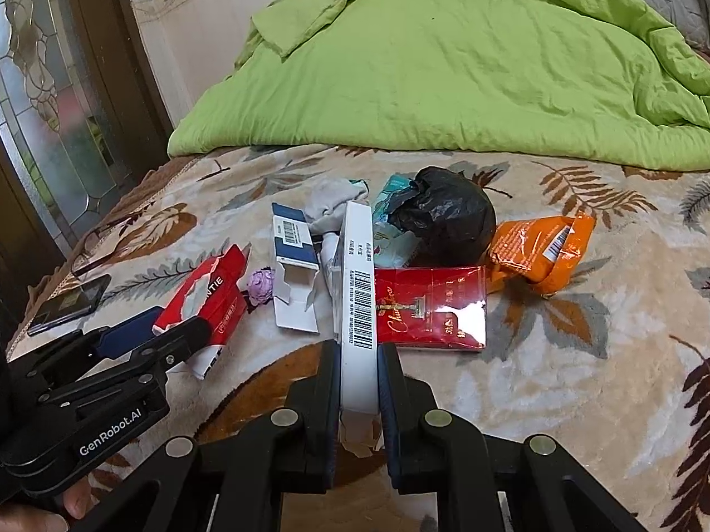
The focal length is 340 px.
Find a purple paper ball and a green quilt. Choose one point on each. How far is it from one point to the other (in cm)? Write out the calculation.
Purple paper ball: at (262, 285), depth ≈ 27.9 cm
Green quilt: at (472, 57), depth ≈ 45.3 cm
Gap in the image plane ≈ 43.8 cm
Depth gap = 45.3 - 27.9 = 17.4 cm
Straight-line distance = √(gap in the image plane² + depth gap²) = √(43.8² + 17.4²) = 47.1 cm
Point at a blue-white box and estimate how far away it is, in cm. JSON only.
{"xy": [294, 240], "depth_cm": 27.2}
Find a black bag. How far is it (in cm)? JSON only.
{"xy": [439, 218], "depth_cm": 19.1}
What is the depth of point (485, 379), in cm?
19.2
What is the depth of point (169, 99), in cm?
96.5
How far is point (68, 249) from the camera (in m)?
0.709
